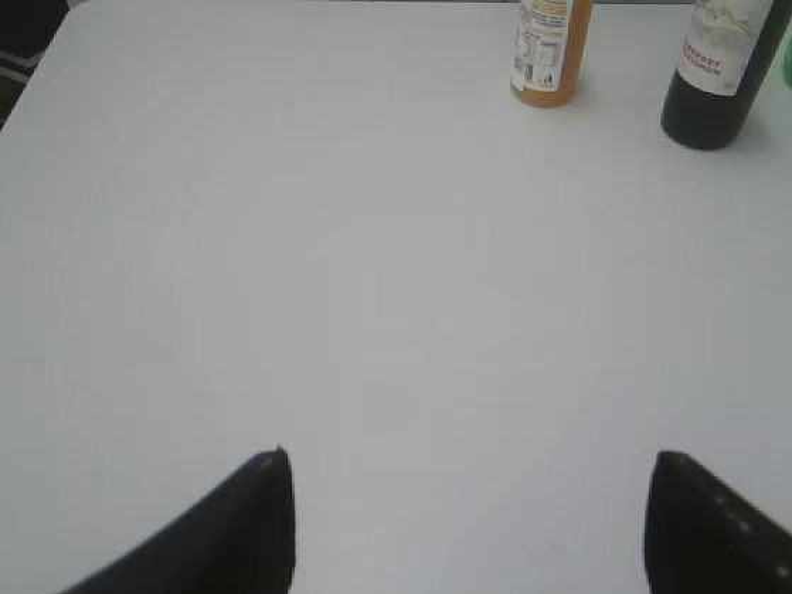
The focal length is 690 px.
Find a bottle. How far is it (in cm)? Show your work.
Pixel: (731, 38)
Endpoints: (682, 49), (761, 81)
Span in pixels = √((761 − 682)² + (81 − 49)²) = 85 px
Real span ≈ 5.7 cm
Distance = focal length × real span ÷ span in pixels = 690 × 5.7 ÷ 85 = 46.3 cm
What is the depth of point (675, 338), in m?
0.407
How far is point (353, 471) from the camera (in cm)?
34.7
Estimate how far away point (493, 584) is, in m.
0.314
